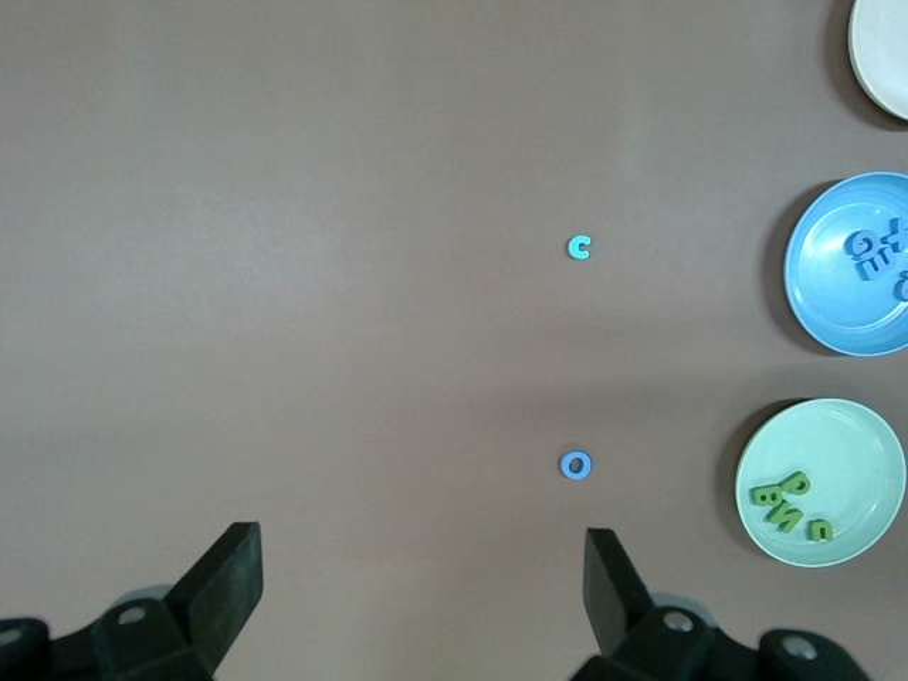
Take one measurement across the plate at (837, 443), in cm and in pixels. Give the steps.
Physical size: about 19.7 cm
Edges: (820, 399), (820, 566)
Size in pixels = 566 - 399 = 167 px
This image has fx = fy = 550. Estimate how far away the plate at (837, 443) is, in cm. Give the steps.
Depth = focal length * physical size / size in pixels = 550 * 19.7 / 167 = 64.9 cm
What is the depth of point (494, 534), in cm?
63.2
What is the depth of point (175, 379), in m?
0.592
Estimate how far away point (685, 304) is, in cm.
61.2
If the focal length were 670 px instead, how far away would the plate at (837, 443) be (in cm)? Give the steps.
Depth = focal length * physical size / size in pixels = 670 * 19.7 / 167 = 79.0 cm
